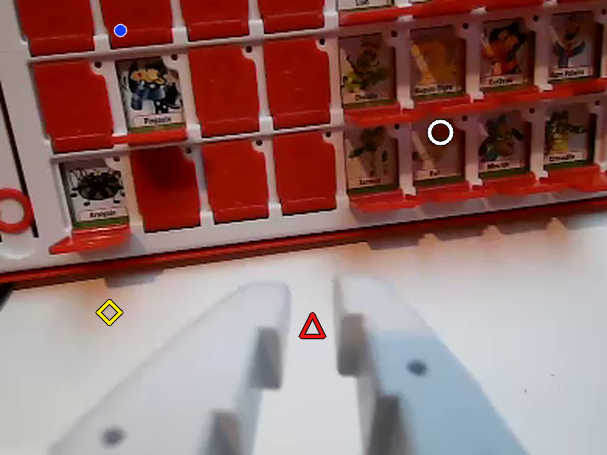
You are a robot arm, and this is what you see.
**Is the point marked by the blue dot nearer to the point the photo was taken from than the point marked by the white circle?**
Yes

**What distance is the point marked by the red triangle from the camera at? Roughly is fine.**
10 in

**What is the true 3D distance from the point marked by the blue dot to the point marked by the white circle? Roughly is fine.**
6 in

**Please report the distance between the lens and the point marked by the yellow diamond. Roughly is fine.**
9 in

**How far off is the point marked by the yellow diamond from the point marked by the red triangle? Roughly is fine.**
4 in

